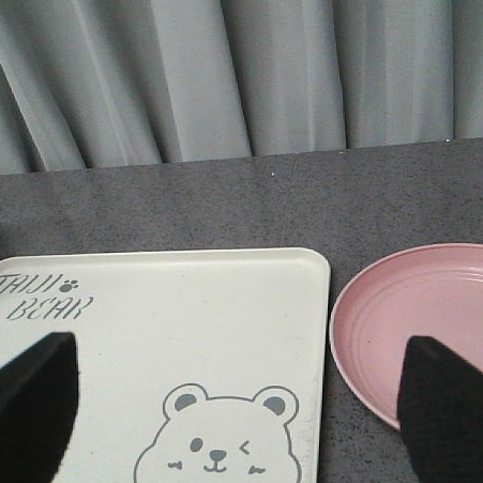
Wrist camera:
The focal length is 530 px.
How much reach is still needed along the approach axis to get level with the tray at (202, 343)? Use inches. The forward distance from the fingertips along the approach axis to the tray at (202, 343) is 11.5 in.
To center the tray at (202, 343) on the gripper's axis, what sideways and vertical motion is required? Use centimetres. The alignment correction needed for the tray at (202, 343) in the gripper's own frame is 3.1 cm left and 17.4 cm down.
